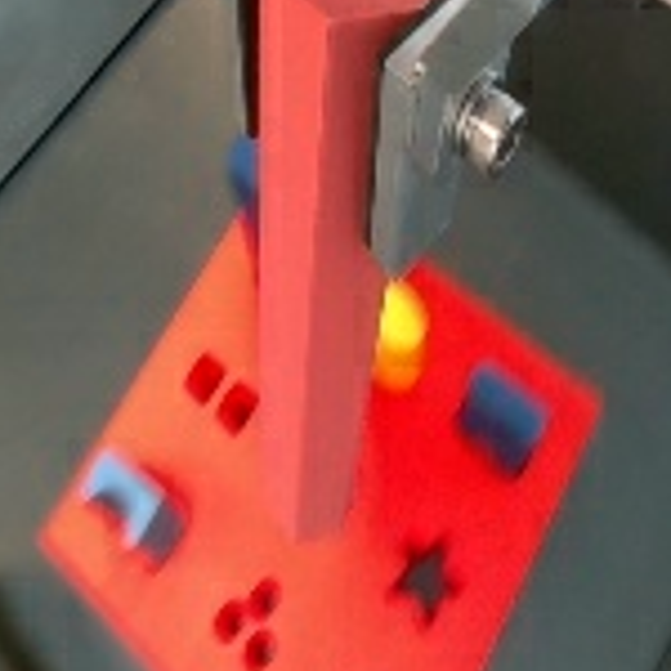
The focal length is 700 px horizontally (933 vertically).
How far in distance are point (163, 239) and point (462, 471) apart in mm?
248

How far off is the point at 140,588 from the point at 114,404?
0.379ft

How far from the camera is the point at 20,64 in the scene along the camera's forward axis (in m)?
0.510

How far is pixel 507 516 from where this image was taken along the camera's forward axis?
38.5 cm

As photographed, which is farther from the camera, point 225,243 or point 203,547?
point 225,243

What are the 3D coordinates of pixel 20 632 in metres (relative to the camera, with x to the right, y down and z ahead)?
(-0.197, 0.140, 0.432)

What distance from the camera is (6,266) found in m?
0.504

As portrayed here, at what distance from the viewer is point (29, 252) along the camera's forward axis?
1.658 feet

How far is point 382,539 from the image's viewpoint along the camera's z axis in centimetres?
38.7

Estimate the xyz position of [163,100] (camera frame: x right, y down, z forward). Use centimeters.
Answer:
(-13.4, -13.7, 53.2)

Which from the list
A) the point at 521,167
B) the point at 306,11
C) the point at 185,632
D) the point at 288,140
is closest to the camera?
the point at 306,11

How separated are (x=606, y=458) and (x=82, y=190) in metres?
0.391

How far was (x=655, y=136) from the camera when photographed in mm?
428

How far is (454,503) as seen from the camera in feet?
1.276

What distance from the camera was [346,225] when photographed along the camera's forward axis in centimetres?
14.3

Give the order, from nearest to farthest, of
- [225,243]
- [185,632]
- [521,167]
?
[185,632]
[225,243]
[521,167]

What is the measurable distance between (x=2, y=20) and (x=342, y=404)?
1.447 ft

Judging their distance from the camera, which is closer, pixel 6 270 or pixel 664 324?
pixel 664 324

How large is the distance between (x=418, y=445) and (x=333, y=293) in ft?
0.831

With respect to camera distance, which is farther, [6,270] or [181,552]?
[6,270]

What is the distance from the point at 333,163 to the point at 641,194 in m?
0.384

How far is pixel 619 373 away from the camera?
0.452 m

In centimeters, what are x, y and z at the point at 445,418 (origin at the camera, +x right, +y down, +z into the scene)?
(6.2, 3.5, 40.2)
